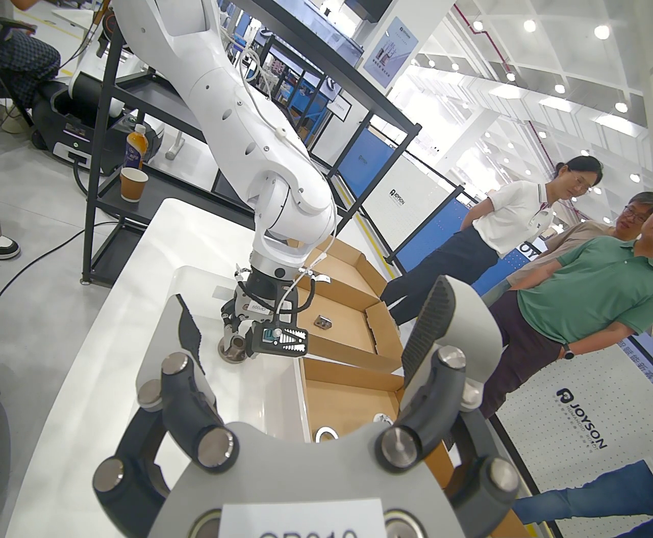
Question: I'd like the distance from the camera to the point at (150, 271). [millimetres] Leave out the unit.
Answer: 407

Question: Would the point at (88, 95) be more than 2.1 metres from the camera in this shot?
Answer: No.

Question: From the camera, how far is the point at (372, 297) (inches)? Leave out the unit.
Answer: 28.3

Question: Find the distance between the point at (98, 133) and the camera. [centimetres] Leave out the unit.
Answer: 58.1

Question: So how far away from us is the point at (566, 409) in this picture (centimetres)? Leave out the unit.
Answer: 130.6

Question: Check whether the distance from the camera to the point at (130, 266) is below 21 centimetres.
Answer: No.

